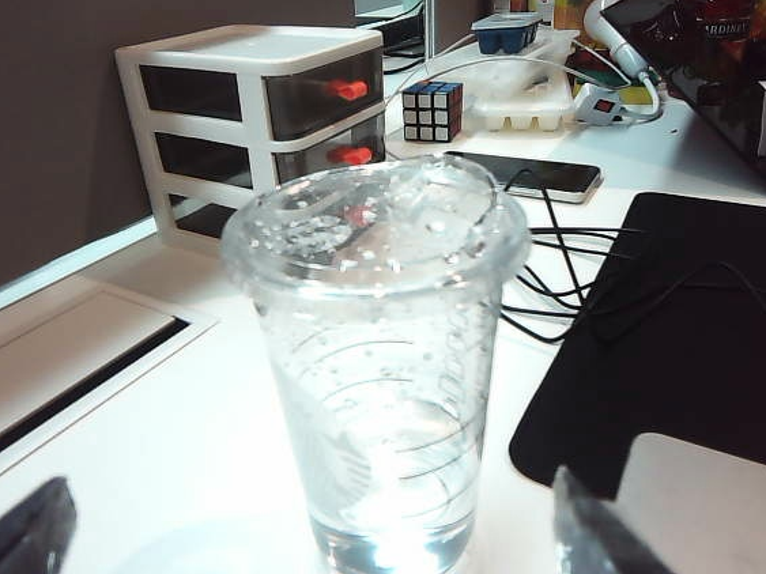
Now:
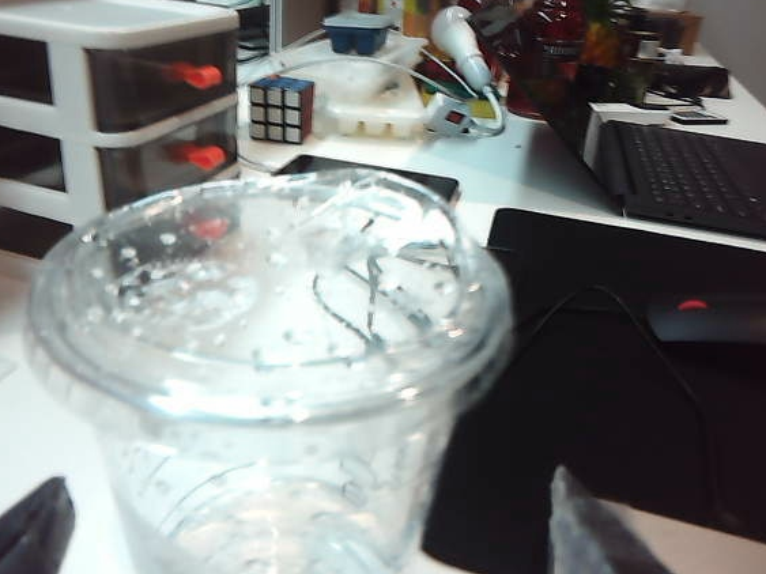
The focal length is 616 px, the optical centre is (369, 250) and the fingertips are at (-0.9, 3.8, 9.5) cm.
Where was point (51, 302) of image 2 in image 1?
[232, 239]
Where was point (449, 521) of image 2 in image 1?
[533, 440]
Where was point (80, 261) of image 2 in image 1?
[249, 217]
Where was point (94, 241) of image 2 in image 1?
[259, 206]
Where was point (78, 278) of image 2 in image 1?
[247, 226]
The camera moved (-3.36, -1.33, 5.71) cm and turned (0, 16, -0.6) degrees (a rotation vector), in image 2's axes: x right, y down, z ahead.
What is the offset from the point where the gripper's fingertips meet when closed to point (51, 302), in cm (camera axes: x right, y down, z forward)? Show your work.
In image 1: (232, 239)
Lens distortion: small
Without the rotation = (232, 239) rotated by (0, -16, 0.6) degrees = (34, 235)
Parallax in y = 235 - 302 = -67 px
Pixels from centre = 235 - 250 = -15 px
Depth = (focal length × move down - pixels from centre × move ahead) / parallax = (616 × (-1.33) - (-15) × 5.71) / (-67) = (-819.28 - (-85.65)) / (-67) = -733.63 / (-67) = 10.9 cm
Right of the camera = (x - centre x) × depth / focal length = (51 - 369) × 10.9 / 616 = -5.6 cm
Down from the camera = (y - centre y) × depth / focal length = (302 - 250) × 10.9 / 616 = 0.9 cm
From the fingertips = (right, down, depth) - fingertips = (-5.6, 0.9, 10.9) - (-0.9, 3.8, 9.5) = (-4.7, -2.9, 1.4) cm
Is that point where the fingertips would close? no
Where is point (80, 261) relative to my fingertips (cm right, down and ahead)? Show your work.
In image 1: (249, 217)
Lens distortion: small
Without the rotation = (249, 217) rotated by (0, -16, 0.6) degrees = (55, 211)
Parallax in y = 211 - 261 = -50 px
Pixels from centre = 211 - 250 = -39 px
Depth = (focal length × move down - pixels from centre × move ahead) / parallax = (616 × (-1.33) - (-39) × 5.71) / (-50) = (-819.28 - (-222.69)) / (-50) = -596.59 / (-50) = 11.9 cm
Right of the camera = (x - centre x) × depth / focal length = (80 - 369) × 11.9 / 616 = -5.6 cm
Down from the camera = (y - centre y) × depth / focal length = (261 - 250) × 11.9 / 616 = 0.2 cm
From the fingertips = (right, down, depth) - fingertips = (-5.6, 0.2, 11.9) - (-0.9, 3.8, 9.5) = (-4.7, -3.6, 2.4) cm
Is that point where the fingertips would close? no
